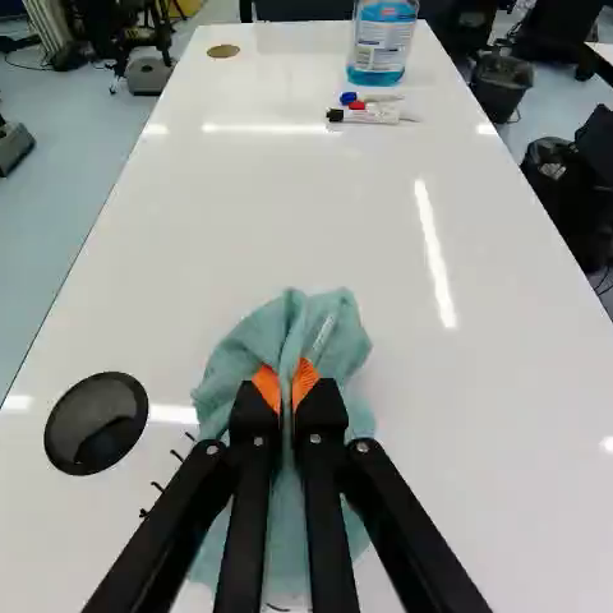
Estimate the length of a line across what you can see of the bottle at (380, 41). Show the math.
Actual size ≈ 10.1 cm
Edge pixels: (354, 38), (409, 45)
Size in the image = √((409 − 354)² + (45 − 38)²) = 55 px
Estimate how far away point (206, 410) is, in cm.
17.3
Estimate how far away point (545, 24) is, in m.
2.226
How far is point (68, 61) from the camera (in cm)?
257.3
